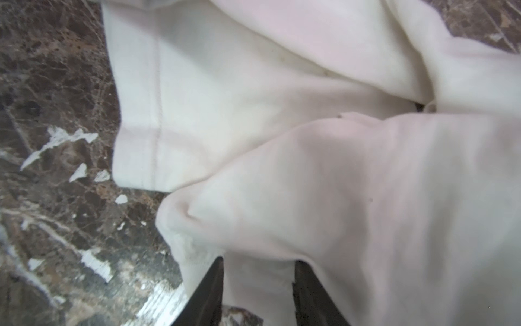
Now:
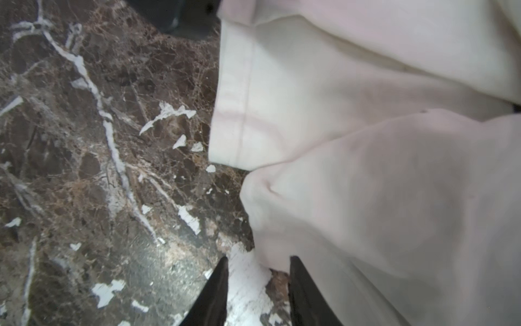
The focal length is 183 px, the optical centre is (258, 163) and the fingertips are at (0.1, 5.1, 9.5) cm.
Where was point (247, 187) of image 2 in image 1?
[162, 214]
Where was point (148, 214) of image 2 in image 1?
[39, 269]
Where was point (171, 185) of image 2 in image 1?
[69, 227]
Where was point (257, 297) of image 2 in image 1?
out of view
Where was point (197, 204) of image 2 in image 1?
[106, 244]
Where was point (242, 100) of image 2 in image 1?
[153, 112]
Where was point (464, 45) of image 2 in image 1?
[369, 48]
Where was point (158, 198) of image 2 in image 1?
[52, 246]
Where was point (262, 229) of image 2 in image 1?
[186, 259]
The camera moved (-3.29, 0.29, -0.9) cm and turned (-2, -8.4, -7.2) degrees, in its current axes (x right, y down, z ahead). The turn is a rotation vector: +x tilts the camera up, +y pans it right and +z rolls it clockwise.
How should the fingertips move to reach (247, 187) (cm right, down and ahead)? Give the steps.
Match in image 1: (162, 214)
Lens distortion: small
Corrected for the turn = (162, 214) rotated by (2, 8.4, 7.2) degrees = (190, 194)
Shift in x = 190 − 247 = -57 px
Pixels from centre = 190 − 258 = -68 px
Depth = (focal length × move right − pixels from centre × move ahead) ÷ shift = (183 × (-3.29) − (-68) × (-0.9)) ÷ (-57) = (-602.07 − 61.2) ÷ (-57) = -663.27 ÷ (-57) = 11.6 cm
Right of the camera = (x − centre x) × depth ÷ focal length = (247 − 258) × 11.6 ÷ 183 = -0.7 cm
Down from the camera = (y − centre y) × depth ÷ focal length = (187 − 163) × 11.6 ÷ 183 = 1.5 cm
From the fingertips = (right, down, depth) − fingertips = (-0.7, 1.5, 11.6) − (0.1, 5.1, 9.5) = (-0.8, -3.6, 2.1) cm
Would the fingertips close on that exact spot? no
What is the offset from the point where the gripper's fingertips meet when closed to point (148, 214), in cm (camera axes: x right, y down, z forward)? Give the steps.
Match in image 1: (39, 269)
Lens distortion: small
Corrected for the turn = (39, 269) rotated by (2, 8.4, 7.2) degrees = (89, 224)
Shift in x = 89 − 148 = -59 px
Pixels from centre = 89 − 258 = -169 px
Depth = (focal length × move right − pixels from centre × move ahead) ÷ shift = (183 × (-3.29) − (-169) × (-0.9)) ÷ (-59) = (-602.07 − 152.1) ÷ (-59) = -754.17 ÷ (-59) = 12.8 cm
Right of the camera ≈ -7.7 cm
Down from the camera ≈ 3.3 cm
From the fingertips = (right, down, depth) − fingertips = (-7.7, 3.3, 12.8) − (0.1, 5.1, 9.5) = (-7.8, -1.8, 3.3) cm
Would the fingertips close on that exact spot? no
